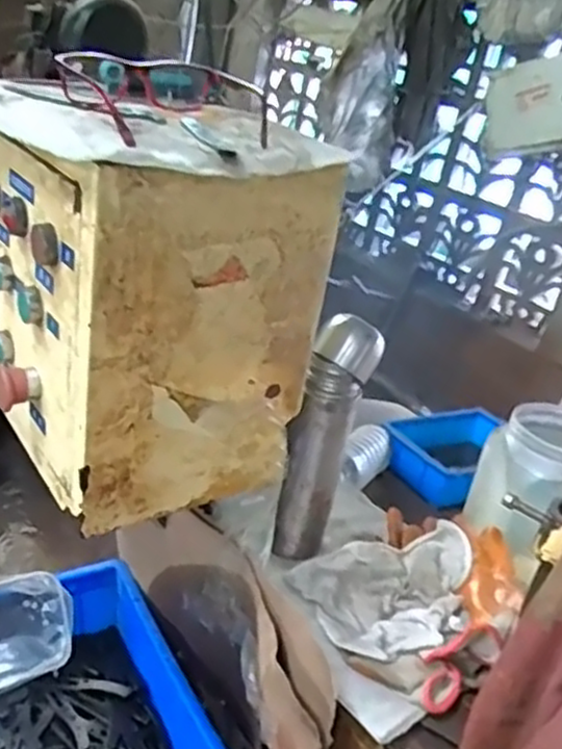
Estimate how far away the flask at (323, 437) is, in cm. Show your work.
Edges: (357, 315), (279, 556)
Real span ≈ 25.2 cm
Span in the image = √((357 - 279)² + (556 - 315)²) = 253 px
Focal length ≈ 720 px
Distance from the camera = focal length · real span / span in the image = 720 · 25.2 / 253 = 71.7 cm
